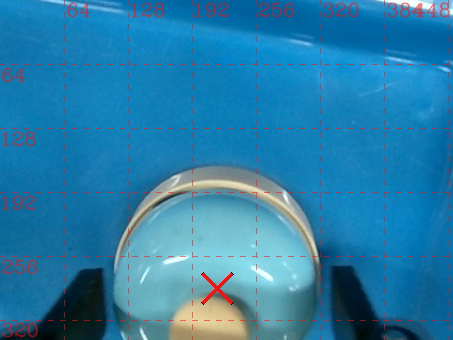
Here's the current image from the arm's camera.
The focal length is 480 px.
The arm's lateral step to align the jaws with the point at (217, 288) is 0.003 m to the right.
